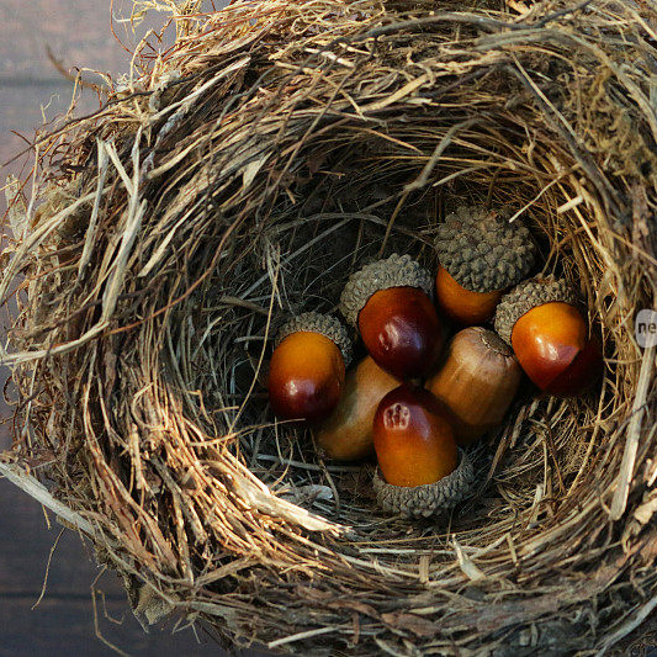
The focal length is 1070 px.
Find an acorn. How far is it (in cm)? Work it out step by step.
Pixel: (418, 455)
Edge pixels: (402, 385), (432, 514)
Size in the image = sqrt((432 - 402)^2 + (514 - 385)^2) = 132 px
True size ≈ 2.5 cm
Distance from the camera = focal length * true size / size in the image = 1070 * 2.5 / 132 = 20.3 cm
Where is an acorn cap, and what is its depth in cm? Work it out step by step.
Pixel: (427, 492)
Edge pixels: (379, 503), (473, 482)
Size in the image = sqrt((473 - 379)^2 + (503 - 482)^2) = 96 px
True size ≈ 1.9 cm
Distance from the camera = focal length * true size / size in the image = 1070 * 1.9 / 96 = 21.2 cm
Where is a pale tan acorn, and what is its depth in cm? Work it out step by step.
Pixel: (476, 381)
Edge pixels: (467, 444), (483, 328)
Size in the image = sqrt((483 - 467)^2 + (444 - 328)^2) = 117 px
True size ≈ 2.3 cm
Distance from the camera = focal length * true size / size in the image = 1070 * 2.3 / 117 = 21.0 cm
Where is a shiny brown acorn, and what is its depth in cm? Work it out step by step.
Pixel: (395, 314)
Edge pixels: (372, 263), (419, 376)
Size in the image = sqrt((419 - 372)^2 + (376 - 263)^2) = 122 px
True size ≈ 2.4 cm
Distance from the camera = focal length * true size / size in the image = 1070 * 2.4 / 122 = 21.0 cm
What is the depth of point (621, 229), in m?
0.183
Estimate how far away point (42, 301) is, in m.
0.193
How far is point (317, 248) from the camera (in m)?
0.221
